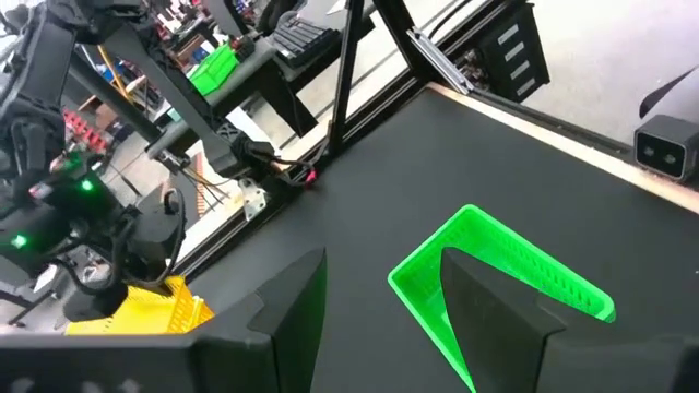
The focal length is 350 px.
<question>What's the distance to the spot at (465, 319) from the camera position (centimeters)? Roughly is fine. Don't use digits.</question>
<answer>nine centimetres</answer>
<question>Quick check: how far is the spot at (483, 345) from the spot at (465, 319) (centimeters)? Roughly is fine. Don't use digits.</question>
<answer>one centimetre</answer>
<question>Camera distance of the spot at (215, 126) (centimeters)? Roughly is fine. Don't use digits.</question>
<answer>fifty-nine centimetres</answer>
